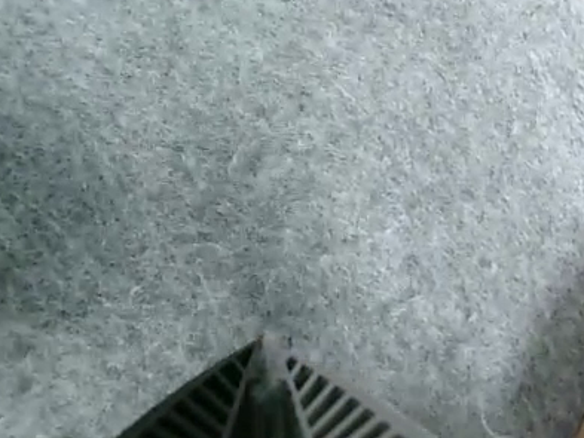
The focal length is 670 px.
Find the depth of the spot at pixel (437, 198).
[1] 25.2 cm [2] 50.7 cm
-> 1
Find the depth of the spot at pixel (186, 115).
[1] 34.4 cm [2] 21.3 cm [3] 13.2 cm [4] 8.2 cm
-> 2
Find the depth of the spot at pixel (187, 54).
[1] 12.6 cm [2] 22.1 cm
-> 2
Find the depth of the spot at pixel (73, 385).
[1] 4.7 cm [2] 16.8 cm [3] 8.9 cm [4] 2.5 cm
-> 2
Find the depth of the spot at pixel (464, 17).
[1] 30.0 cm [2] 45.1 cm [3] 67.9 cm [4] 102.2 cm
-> 1
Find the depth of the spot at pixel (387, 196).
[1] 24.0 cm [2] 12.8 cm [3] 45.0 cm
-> 1
